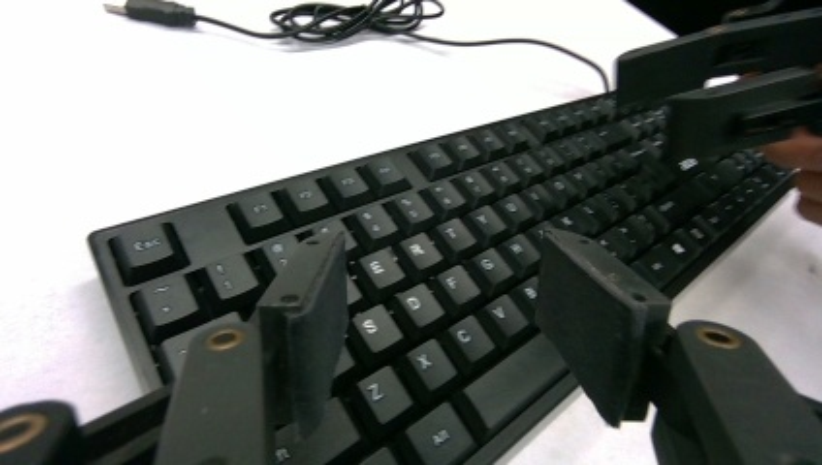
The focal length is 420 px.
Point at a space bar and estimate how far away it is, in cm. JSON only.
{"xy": [495, 398], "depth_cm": 14.0}
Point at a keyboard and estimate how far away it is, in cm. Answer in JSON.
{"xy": [442, 206], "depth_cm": 18.2}
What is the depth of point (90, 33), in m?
0.220
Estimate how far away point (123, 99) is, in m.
0.198
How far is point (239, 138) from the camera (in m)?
0.204
